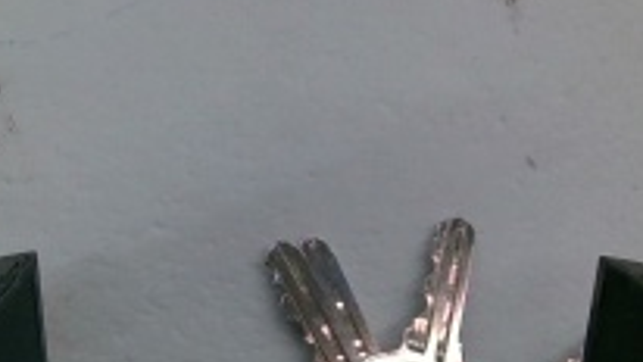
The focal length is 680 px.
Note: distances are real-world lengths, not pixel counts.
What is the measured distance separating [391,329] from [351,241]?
1.8 cm

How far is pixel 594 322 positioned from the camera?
96 millimetres

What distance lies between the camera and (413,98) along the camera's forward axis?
148mm

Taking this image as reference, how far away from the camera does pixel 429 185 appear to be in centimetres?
13.8

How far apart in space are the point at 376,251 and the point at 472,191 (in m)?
0.024

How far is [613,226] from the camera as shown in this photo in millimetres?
138

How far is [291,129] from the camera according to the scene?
0.141 meters

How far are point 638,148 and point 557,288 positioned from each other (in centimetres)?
3.7

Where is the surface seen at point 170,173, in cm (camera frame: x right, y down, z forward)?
(-3.0, -0.1, 13.4)

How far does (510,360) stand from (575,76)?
2.60 inches

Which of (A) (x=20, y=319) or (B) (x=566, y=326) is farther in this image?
(B) (x=566, y=326)

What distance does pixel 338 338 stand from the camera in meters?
0.119

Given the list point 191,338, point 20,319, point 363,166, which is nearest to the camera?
point 20,319

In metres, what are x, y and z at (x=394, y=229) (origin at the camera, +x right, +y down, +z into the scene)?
(0.014, 0.010, 0.133)

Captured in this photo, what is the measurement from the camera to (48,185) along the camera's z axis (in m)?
0.130

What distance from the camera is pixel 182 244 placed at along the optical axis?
0.127 metres

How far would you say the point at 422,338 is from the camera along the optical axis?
12.2 centimetres

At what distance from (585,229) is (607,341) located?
0.159 ft

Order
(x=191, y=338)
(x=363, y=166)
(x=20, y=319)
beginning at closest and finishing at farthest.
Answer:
(x=20, y=319) < (x=191, y=338) < (x=363, y=166)

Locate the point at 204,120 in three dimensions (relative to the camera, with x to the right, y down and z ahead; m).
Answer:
(-0.024, -0.012, 0.140)

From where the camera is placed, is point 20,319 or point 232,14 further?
point 232,14

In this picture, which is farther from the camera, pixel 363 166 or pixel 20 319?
pixel 363 166

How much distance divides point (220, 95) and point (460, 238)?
0.057m
